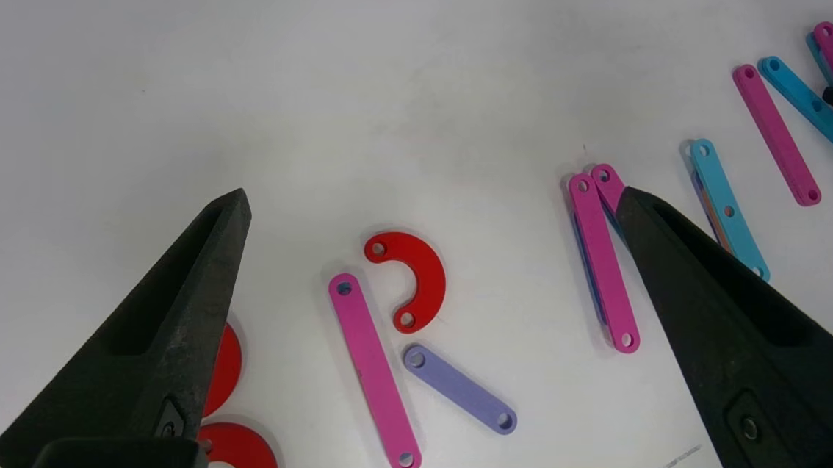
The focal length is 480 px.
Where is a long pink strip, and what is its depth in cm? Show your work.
Pixel: (585, 201)
Edge pixels: (577, 175), (629, 352)
Size in pixels = √((629 − 577)² + (352 − 175)²) = 184 px
Real size ≈ 12.9 cm
Distance from the camera = focal length × real size / size in pixels = 480 × 12.9 / 184 = 33.7 cm
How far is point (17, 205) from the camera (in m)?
0.29
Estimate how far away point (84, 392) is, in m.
0.07
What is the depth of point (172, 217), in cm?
30.2
